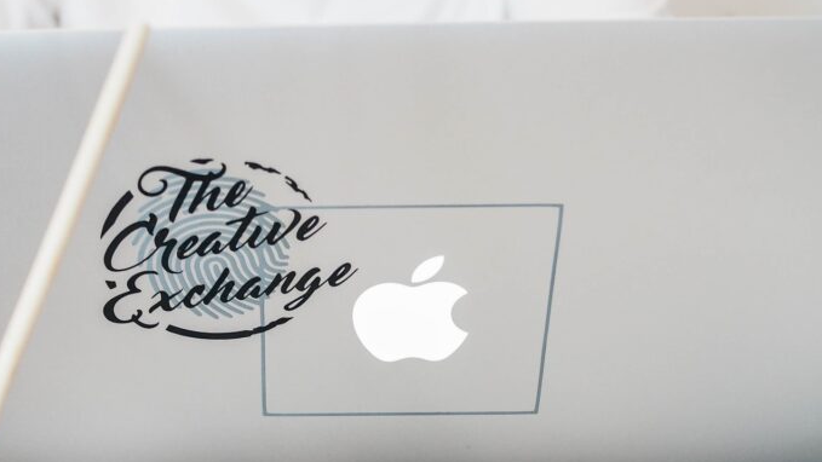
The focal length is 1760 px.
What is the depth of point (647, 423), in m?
0.594
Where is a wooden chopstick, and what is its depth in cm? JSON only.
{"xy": [10, 356], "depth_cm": 44.4}
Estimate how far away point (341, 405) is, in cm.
59.3
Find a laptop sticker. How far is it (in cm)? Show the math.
Pixel: (338, 288)
Edges: (99, 236), (546, 331)
Size in the image = √((546 − 99)² + (331 − 236)²) = 457 px
Actual size ≈ 14.8 cm
Distance from the camera = focal length × actual size / size in the image = 1760 × 14.8 / 457 = 57.0 cm
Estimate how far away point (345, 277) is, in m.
0.566
